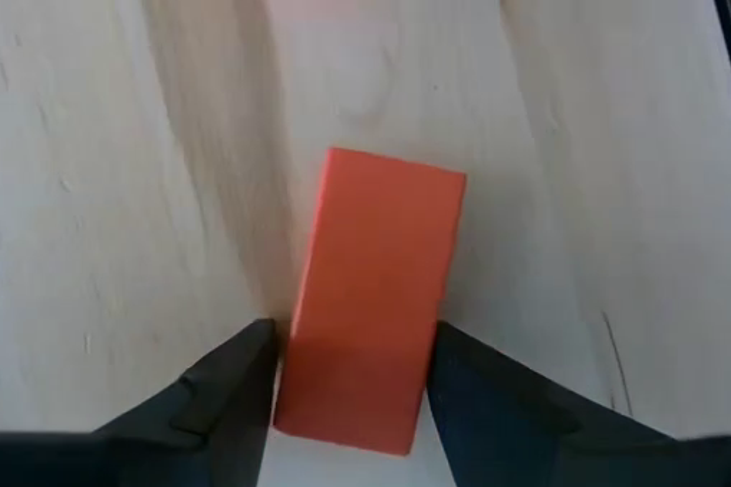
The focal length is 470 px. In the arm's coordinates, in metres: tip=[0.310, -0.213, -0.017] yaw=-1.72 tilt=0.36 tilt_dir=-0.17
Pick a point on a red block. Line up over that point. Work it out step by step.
Red block: pixel (376, 289)
Spot straight below the gripper: (356, 343)
Offset right in the image ≈ 0.002 m
Offset up in the image ≈ 0.013 m
Image right, in the arm's axes = (cos(yaw), sin(yaw)) = (cos(-1.72), sin(-1.72)) = (-0.149, -0.989)
Image up, in the arm's axes = (-sin(yaw), cos(yaw)) = (0.989, -0.149)
Move = offset right × image right + offset up × image up = 0.002 × (-0.149, -0.989) + 0.013 × (0.989, -0.149) = (0.013, -0.004) m
Target = tip + move = (0.310, -0.213) + (0.013, -0.004) = (0.323, -0.217) m
Length of the move = √(0.013² + (-0.004)²) = 0.014 m
Lined up already (within 0.02 m)? 0.014 < 0.02, so yes
